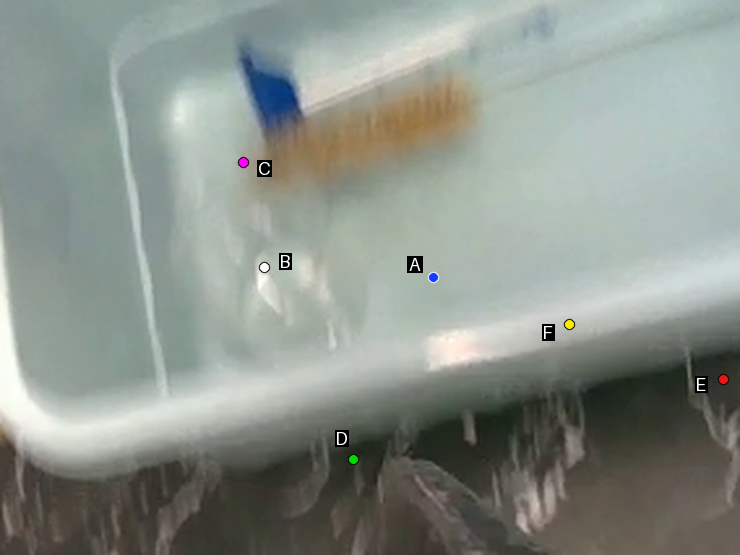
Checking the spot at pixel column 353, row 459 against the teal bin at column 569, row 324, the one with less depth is the teal bin at column 569, row 324.
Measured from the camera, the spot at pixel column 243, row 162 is 47.1cm away.
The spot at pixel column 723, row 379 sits 41.0cm from the camera.
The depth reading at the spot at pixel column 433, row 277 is 43.8cm.
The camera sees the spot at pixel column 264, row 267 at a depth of 45.4cm.
